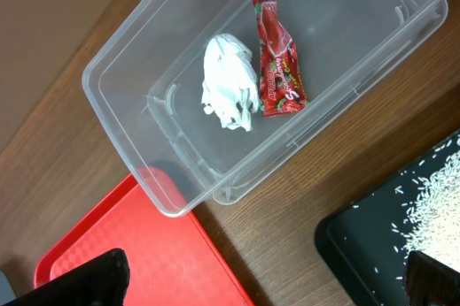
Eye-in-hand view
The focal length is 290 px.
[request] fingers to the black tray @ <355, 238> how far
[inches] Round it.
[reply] 9 inches
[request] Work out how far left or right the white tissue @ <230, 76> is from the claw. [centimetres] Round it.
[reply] left: 4 centimetres
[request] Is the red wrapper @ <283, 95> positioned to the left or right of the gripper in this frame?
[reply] right
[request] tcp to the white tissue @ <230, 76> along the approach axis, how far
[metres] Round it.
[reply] 0.25 metres
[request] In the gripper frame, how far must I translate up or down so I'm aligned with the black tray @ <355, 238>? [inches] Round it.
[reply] down: 5 inches
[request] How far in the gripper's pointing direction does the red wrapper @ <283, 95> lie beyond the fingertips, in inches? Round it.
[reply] 9 inches
